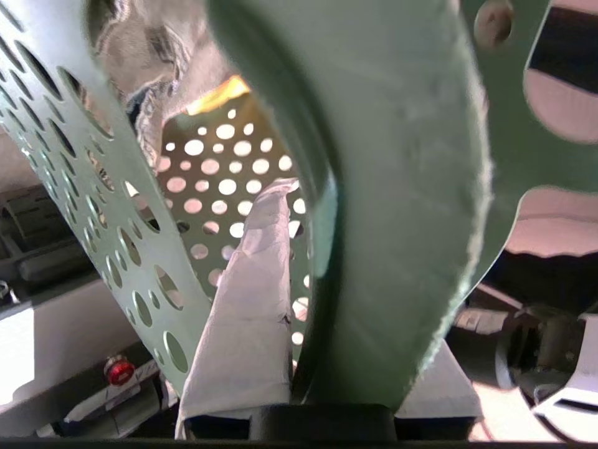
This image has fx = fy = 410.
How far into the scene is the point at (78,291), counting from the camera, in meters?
The depth is 0.324 m.

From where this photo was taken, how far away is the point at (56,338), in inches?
13.0 in, roughly.

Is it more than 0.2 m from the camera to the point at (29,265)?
Yes

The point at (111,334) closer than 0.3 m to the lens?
No

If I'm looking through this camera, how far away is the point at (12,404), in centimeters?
It's 32.8 cm away.

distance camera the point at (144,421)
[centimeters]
Maybe 42.6 cm.

